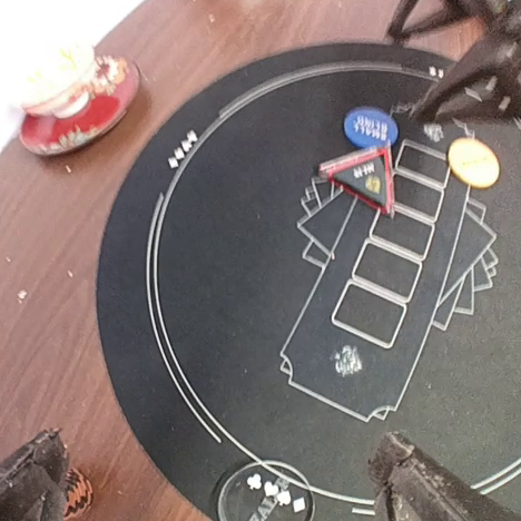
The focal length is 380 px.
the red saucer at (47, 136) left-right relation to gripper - left
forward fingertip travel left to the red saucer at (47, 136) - 0.34 meters
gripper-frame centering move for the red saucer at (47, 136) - 0.20 meters left, then 0.06 meters up
